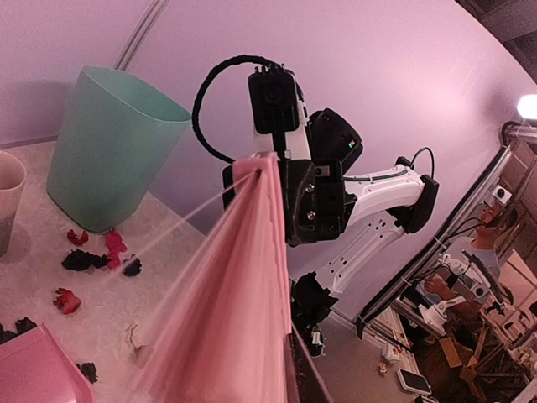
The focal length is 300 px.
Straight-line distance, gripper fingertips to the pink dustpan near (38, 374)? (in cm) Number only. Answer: 32.9
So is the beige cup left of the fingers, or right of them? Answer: left
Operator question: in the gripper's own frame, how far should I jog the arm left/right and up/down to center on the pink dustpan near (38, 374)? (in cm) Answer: 26.5 to the left, then 18.8 down
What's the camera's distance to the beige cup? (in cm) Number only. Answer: 30.5
